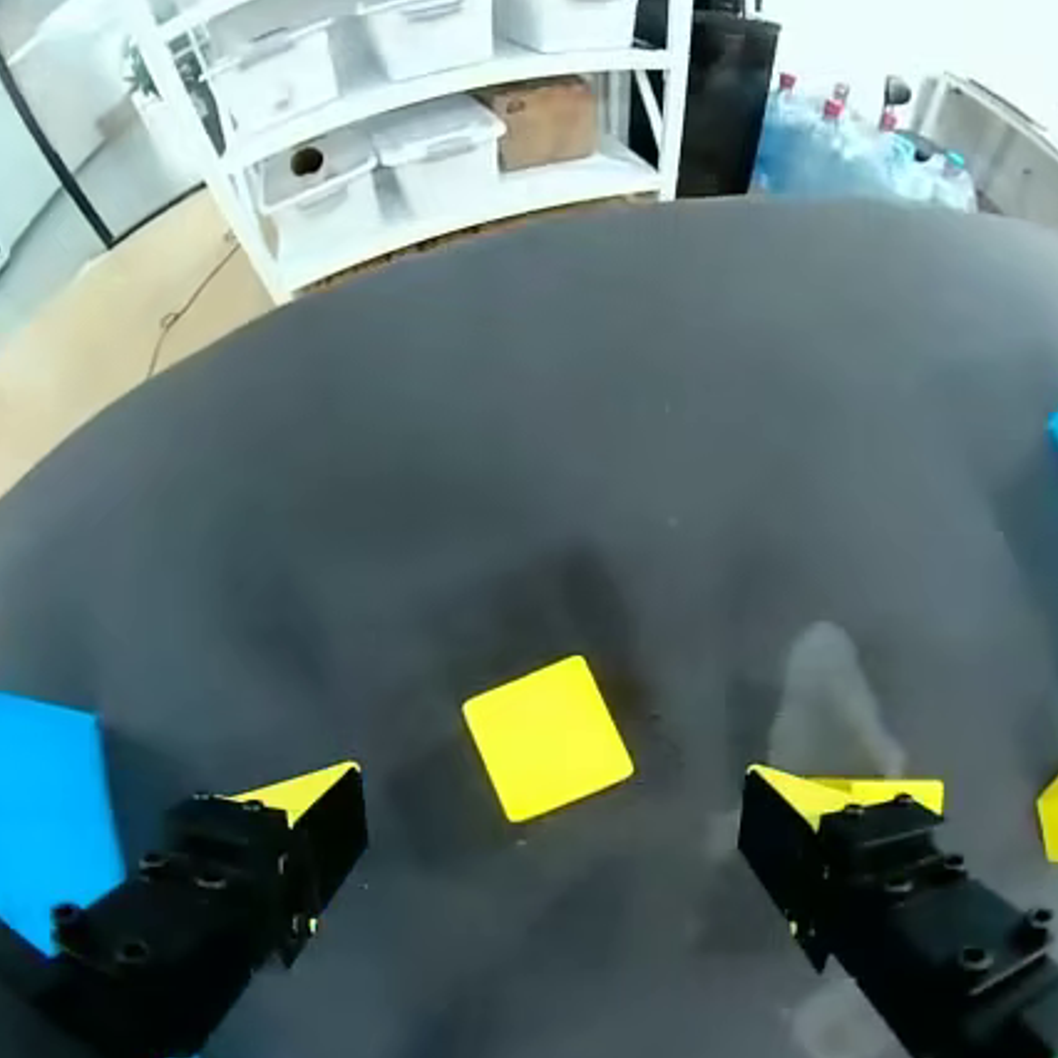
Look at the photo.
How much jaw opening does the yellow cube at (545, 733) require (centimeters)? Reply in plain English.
The estimated width of the yellow cube at (545, 733) is 3.0 centimeters.
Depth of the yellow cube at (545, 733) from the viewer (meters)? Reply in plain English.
In camera coordinates, the yellow cube at (545, 733) has a depth of 0.112 meters.
